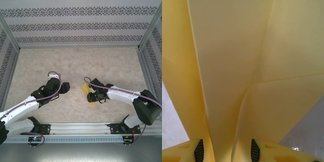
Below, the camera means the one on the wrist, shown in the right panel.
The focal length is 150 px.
[request] Advance the TCP 6 centimetres along its approach direction: would it remain short of the paper plane near (230, 74)?
[reply] no
[request] To get the tool pointing straight at the paper plane near (230, 74), which way do I go and by how much in cm? Round it. Write numbers in words.
[reply] right by zero centimetres, up by four centimetres
